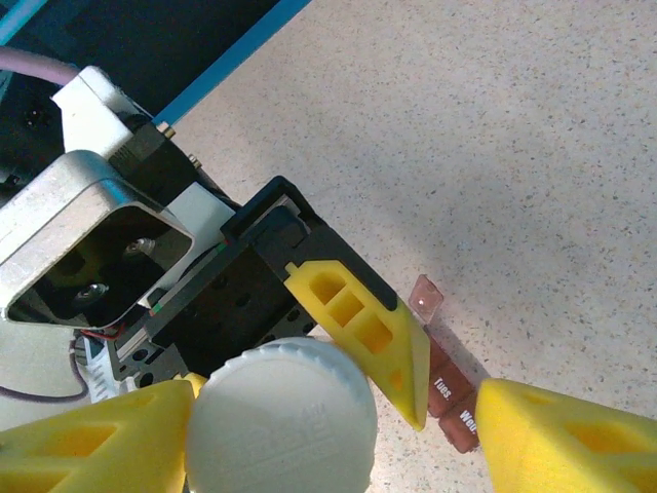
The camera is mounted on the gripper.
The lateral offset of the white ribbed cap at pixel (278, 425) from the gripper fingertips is 0.012 meters left.
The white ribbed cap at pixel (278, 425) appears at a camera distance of 0.084 meters.
